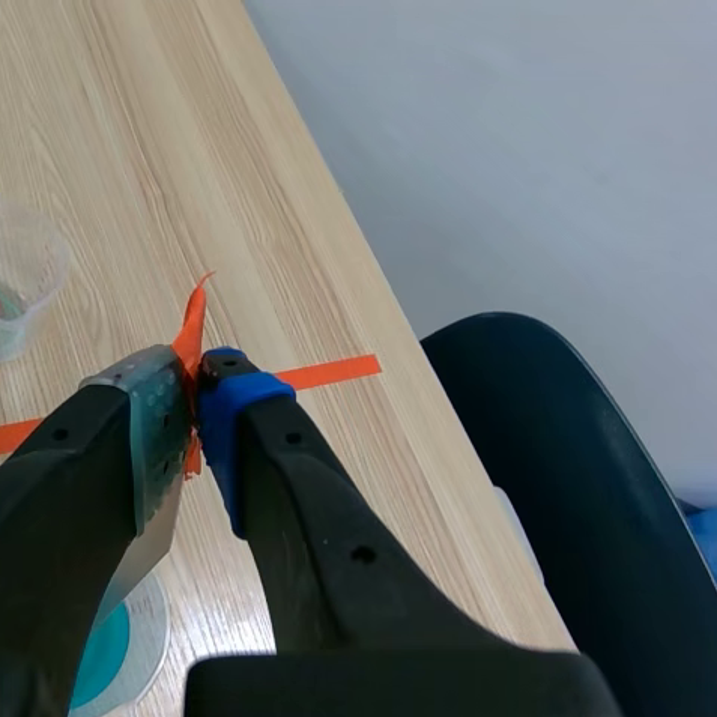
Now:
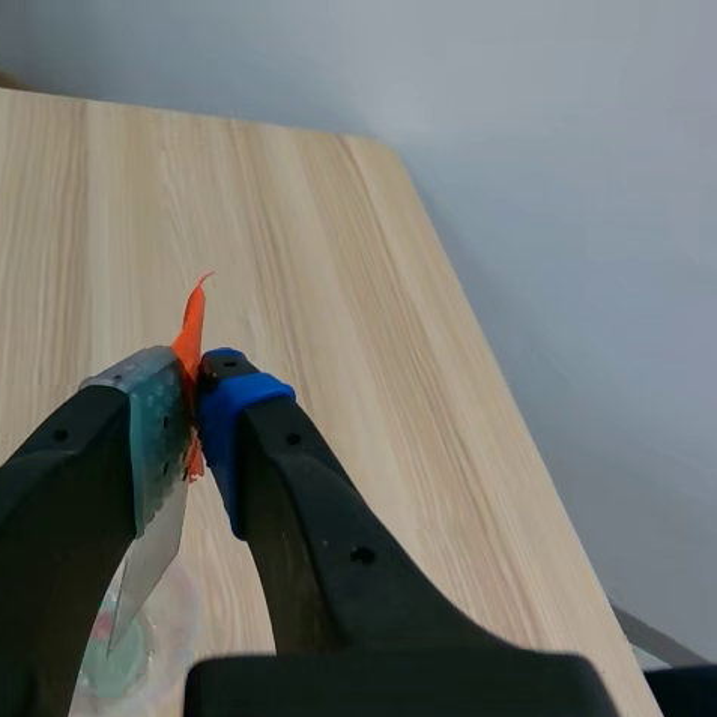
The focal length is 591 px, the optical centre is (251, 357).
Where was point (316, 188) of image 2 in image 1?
out of view
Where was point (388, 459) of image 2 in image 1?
[218, 195]
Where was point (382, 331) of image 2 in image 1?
[207, 99]
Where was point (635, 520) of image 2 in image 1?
[441, 299]
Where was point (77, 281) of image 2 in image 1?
out of view
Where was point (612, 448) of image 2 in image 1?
[419, 235]
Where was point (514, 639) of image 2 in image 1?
[324, 315]
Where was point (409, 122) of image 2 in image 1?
out of view
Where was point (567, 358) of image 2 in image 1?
[377, 153]
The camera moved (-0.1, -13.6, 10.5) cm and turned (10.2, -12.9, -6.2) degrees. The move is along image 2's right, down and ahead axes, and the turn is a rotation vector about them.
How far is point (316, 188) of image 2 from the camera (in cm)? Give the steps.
Same point in image 1: out of view, so can't triangulate
Depth ≈ 67.4 cm
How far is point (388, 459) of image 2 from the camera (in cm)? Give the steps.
Same point in image 1: (218, 195)
Lens distortion: small
With the camera's turn undone = (218, 195) rotated by (-10.2, 12.9, 6.2) degrees = (363, 307)
Disparity in y = 307 - 459 = -152 px
Pixels from centre = 307 - 357 = -50 px
Depth = (focal length · move down - pixels from centre · move ahead) / disparity = (591 · (-13.6) - (-50) · 10.5) / (-152) = (-8037.6 - (-525)) / (-152) = -7512.6 / (-152) = 49.4 cm
